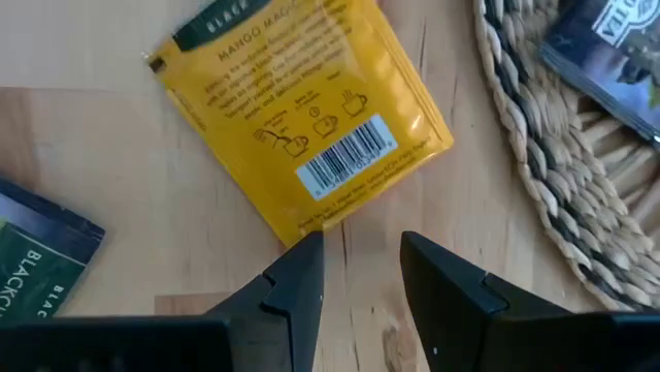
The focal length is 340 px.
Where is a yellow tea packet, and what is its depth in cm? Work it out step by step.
Location: (287, 73)
Edge pixels: (214, 152), (393, 33)
Size in the image = √((393 - 214)² + (152 - 33)²) = 215 px
Real size ≈ 6.1 cm
Distance = focal length · real size / size in the image = 340 · 6.1 / 215 = 9.6 cm
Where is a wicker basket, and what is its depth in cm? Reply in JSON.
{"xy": [588, 164], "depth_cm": 11.5}
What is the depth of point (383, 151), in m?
0.097
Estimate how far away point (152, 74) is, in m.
0.095
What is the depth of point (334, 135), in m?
0.095
